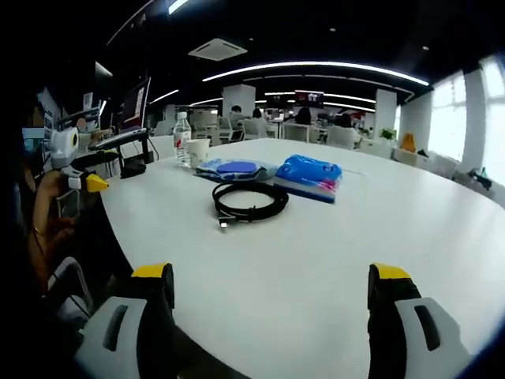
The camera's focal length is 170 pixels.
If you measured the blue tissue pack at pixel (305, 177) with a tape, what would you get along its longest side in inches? Maybe 5.0 inches.
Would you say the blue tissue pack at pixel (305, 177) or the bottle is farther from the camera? The farther one is the bottle.
